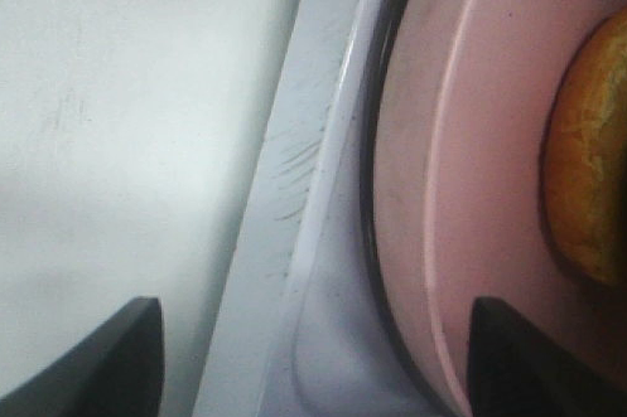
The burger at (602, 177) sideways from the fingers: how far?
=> 91 millimetres right
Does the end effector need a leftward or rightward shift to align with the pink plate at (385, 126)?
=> Right
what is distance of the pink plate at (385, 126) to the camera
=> 150 millimetres
